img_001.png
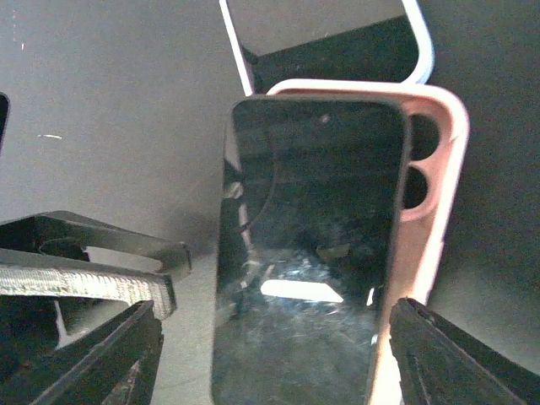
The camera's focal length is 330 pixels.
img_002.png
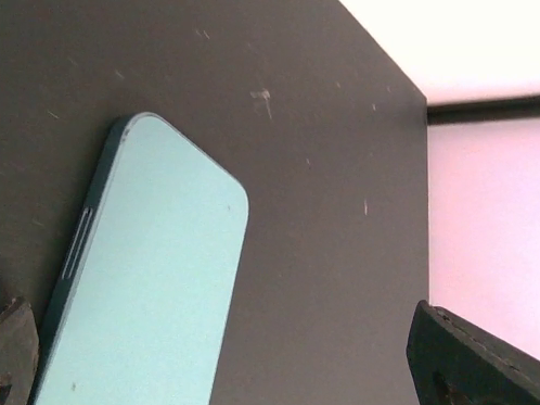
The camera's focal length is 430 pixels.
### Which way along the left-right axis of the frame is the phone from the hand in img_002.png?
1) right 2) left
2

